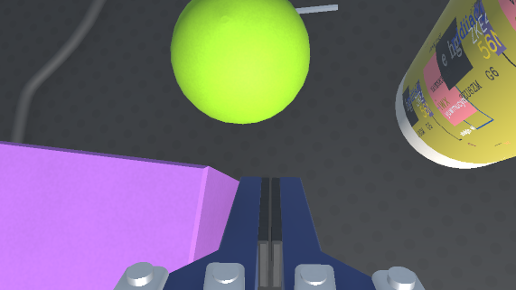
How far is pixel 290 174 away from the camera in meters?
0.17

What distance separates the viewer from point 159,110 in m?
0.19

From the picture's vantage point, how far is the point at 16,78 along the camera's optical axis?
0.20 m

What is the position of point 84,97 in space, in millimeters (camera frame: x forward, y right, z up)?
(195, -90, 24)

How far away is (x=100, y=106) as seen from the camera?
0.19m

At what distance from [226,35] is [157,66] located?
0.252ft

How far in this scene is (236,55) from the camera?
0.13m

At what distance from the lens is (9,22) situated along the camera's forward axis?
212mm

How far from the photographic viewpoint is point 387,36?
0.18 meters

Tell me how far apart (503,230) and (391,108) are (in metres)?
0.07

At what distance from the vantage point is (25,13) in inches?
8.32

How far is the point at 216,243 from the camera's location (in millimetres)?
95

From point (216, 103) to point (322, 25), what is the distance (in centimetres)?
7.8

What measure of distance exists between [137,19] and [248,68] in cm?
10.1

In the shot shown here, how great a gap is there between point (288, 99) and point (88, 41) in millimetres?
122

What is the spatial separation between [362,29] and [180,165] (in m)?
0.13

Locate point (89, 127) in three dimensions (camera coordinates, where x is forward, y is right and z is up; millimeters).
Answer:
(191, -86, 9)

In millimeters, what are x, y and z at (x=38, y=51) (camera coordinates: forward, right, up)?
(205, -119, 51)
